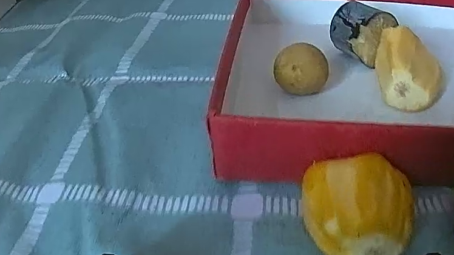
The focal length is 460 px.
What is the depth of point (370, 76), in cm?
26.4
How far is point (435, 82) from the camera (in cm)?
23.5
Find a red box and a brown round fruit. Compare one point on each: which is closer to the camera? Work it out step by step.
Red box: at (251, 147), depth ≈ 18.1 cm
Brown round fruit: at (301, 73), depth ≈ 23.3 cm
Depths: 18.1 < 23.3
Closer to the camera: red box
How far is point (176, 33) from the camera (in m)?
0.325
